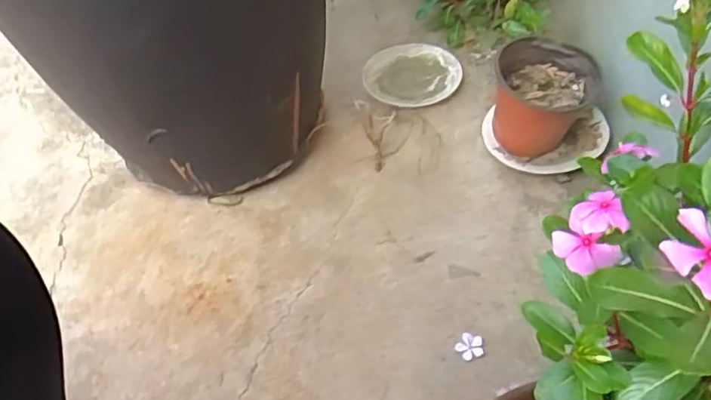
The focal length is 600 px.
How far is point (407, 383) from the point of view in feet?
2.222

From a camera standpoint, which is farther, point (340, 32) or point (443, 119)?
point (340, 32)

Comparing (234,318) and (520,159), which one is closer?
(234,318)

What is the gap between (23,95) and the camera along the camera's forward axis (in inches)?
41.52

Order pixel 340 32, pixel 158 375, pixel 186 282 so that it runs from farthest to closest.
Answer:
pixel 340 32, pixel 186 282, pixel 158 375

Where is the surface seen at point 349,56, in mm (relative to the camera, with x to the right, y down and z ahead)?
(-9, -240, 1002)

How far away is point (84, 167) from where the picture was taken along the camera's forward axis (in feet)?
3.049

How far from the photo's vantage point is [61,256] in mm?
825

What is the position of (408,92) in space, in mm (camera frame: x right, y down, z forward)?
(84, -170, 947)

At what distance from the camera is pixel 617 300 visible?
13.05 inches

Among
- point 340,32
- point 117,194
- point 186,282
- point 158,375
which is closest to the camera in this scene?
point 158,375

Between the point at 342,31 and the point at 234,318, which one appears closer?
the point at 234,318

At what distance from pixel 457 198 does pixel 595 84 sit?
0.230 m

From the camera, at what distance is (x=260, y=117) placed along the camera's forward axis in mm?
762

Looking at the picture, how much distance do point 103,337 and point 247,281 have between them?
188mm

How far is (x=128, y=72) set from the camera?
664 millimetres

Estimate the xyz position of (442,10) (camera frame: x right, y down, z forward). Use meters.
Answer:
(0.148, -0.320, 1.018)

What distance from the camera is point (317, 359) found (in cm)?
70.2

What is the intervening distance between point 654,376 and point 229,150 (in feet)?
1.877

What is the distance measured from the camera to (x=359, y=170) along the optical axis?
86.8cm

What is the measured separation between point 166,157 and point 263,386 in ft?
1.017

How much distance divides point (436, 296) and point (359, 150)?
0.257m

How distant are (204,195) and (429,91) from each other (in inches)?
14.95
